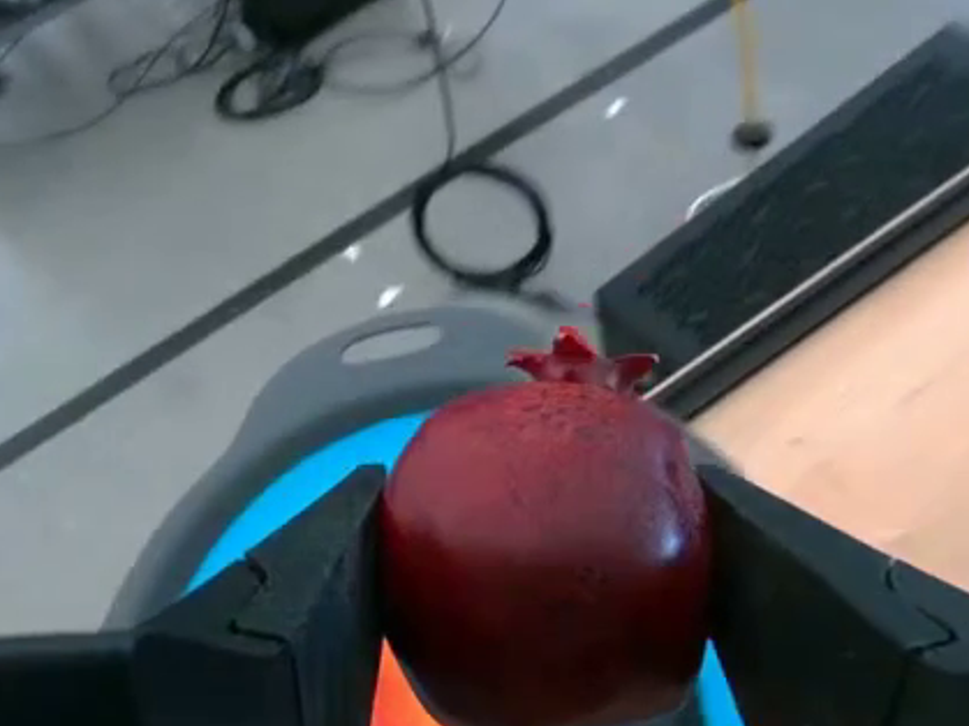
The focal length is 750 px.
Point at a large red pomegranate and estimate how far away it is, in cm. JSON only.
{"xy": [546, 553], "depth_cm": 7.9}
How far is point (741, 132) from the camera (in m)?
1.291
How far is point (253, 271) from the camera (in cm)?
179.9
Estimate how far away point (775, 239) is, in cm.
82.4
